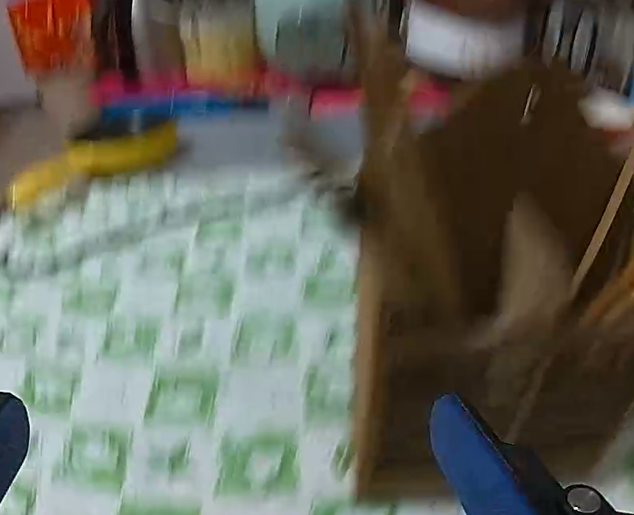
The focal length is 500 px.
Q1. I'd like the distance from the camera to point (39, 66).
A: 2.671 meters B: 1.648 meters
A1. B: 1.648 meters

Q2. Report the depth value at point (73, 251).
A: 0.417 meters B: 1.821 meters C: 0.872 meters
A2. A: 0.417 meters

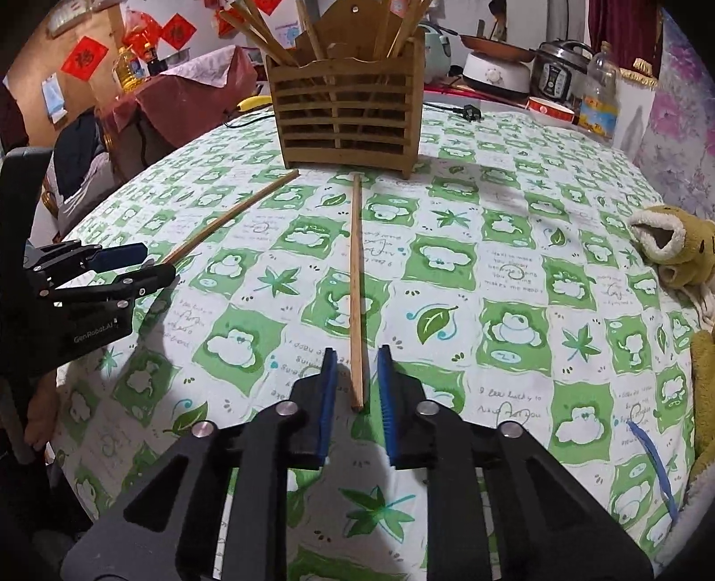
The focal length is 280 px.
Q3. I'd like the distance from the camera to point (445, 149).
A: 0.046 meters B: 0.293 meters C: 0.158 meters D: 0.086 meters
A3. B: 0.293 meters

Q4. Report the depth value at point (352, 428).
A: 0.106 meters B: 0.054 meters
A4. A: 0.106 meters

